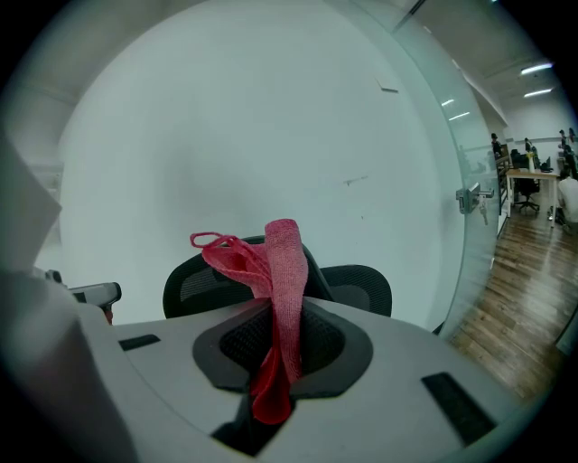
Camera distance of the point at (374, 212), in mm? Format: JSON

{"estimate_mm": 340}

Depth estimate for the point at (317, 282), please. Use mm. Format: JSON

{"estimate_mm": 157}

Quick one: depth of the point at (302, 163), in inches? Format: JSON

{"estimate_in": 12.2}

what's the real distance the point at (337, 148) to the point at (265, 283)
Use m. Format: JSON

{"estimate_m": 0.352}

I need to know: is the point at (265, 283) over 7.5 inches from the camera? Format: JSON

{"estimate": false}

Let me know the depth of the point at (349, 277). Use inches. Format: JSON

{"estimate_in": 9.5}

